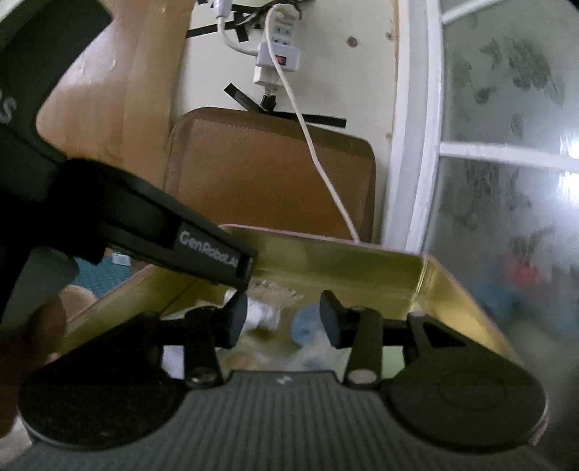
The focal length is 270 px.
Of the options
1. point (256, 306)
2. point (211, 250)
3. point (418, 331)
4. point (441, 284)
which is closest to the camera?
point (418, 331)

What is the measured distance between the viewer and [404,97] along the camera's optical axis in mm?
420

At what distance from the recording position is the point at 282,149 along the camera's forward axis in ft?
1.350

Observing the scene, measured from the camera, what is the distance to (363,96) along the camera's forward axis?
0.443m

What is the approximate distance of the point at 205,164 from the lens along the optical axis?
405mm

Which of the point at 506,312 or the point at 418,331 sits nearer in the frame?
the point at 418,331

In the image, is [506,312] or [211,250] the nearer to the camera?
[211,250]

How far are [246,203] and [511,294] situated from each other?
412 mm

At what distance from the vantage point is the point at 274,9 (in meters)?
0.301

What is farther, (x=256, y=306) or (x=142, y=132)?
(x=142, y=132)

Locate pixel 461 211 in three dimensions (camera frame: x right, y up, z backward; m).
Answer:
(0.275, 0.036, -0.355)

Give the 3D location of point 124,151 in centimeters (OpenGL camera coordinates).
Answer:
(-27.5, 14.2, -38.6)

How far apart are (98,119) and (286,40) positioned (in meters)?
0.350

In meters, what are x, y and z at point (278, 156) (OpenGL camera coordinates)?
(-0.010, 0.123, -0.413)

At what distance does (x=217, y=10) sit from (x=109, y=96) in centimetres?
23.4

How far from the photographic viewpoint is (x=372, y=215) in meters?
0.464

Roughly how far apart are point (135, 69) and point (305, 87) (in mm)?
303

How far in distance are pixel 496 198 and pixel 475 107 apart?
149 mm

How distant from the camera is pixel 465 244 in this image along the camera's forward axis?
0.347 m

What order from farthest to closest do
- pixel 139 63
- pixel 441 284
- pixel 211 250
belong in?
pixel 139 63
pixel 441 284
pixel 211 250

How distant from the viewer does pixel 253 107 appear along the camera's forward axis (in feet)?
1.345

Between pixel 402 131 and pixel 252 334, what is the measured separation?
1.402ft

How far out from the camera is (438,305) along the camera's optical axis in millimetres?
293
